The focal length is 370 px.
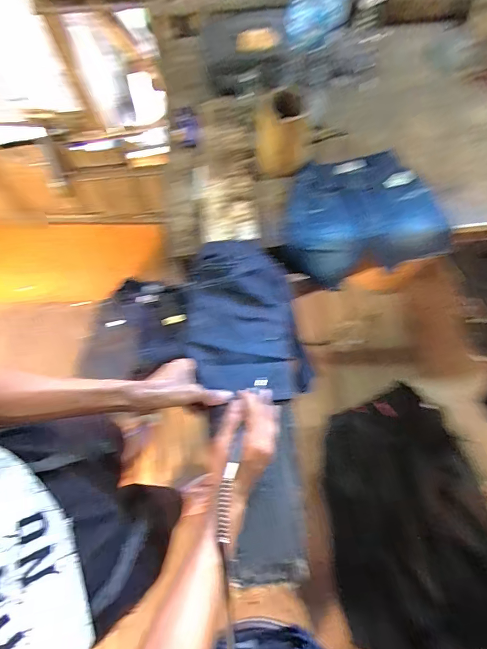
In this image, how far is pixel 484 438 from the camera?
1428 millimetres

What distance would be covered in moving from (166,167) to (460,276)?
1335 mm

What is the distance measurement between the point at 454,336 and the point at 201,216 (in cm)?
143.1

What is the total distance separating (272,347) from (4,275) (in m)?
1.953

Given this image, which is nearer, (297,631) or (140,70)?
(297,631)

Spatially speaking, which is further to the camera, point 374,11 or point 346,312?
point 346,312

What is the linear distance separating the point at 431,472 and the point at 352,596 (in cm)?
57.2

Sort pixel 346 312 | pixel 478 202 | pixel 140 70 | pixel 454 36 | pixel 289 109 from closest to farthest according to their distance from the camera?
pixel 289 109, pixel 478 202, pixel 454 36, pixel 140 70, pixel 346 312

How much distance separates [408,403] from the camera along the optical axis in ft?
4.392

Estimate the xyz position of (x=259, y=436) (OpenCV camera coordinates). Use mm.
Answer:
(23, 164, 549)

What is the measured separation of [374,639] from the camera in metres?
1.383

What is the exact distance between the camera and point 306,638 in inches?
33.32

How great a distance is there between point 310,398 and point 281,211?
892 mm

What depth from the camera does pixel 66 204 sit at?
1.724m

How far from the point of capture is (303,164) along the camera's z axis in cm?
81.2

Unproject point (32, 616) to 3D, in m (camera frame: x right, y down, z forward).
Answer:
(-0.187, 0.258, 0.330)

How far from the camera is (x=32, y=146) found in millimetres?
1493

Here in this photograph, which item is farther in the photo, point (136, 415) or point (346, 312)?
point (346, 312)

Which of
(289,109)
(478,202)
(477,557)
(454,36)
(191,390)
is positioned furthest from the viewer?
(477,557)

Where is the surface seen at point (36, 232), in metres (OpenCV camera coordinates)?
(-1.052, -0.469, 1.898)

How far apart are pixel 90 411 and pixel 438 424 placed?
1.214 meters

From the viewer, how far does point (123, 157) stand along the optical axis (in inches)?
58.13

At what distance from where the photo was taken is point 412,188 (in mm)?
776
